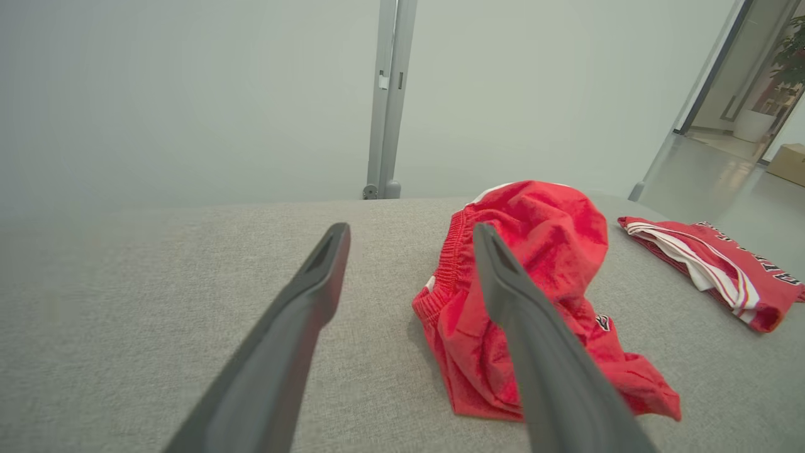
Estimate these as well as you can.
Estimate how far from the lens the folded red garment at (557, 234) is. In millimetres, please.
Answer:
177
